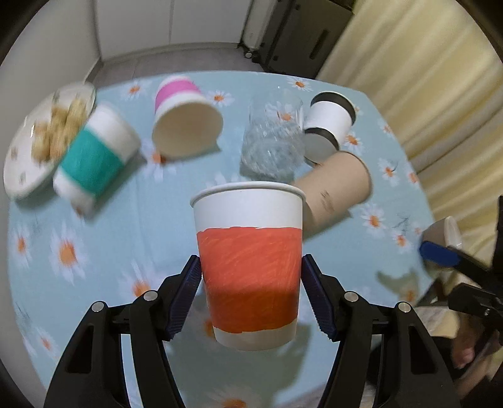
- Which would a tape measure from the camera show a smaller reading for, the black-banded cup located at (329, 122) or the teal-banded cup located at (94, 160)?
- The teal-banded cup
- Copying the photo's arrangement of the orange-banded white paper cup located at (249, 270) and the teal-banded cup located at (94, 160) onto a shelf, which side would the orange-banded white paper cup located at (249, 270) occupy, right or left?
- Right
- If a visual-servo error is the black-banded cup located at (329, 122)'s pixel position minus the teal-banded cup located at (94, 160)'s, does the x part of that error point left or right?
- Right
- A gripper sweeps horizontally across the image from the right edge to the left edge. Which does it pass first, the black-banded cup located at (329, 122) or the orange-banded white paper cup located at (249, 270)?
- The black-banded cup
